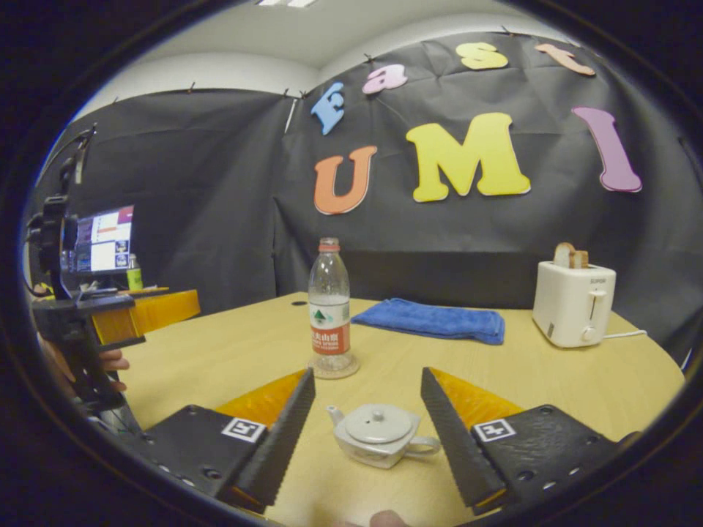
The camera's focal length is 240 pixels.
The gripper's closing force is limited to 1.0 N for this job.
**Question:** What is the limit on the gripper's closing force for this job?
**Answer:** 1.0 N

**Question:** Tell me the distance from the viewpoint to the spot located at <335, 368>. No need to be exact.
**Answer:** 335mm

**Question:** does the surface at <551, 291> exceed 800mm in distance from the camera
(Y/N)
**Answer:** N

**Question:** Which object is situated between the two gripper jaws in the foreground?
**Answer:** A small white teapot

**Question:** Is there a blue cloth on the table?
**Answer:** Yes, a blue cloth is lying on the table.

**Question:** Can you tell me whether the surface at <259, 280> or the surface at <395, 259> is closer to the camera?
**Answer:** The surface at <395, 259>

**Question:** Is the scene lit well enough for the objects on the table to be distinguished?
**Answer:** Yes, the scene is lit well enough to distinguish the objects on the table.

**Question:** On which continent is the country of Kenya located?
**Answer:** Africa

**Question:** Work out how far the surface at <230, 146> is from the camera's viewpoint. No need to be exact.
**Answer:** 996mm

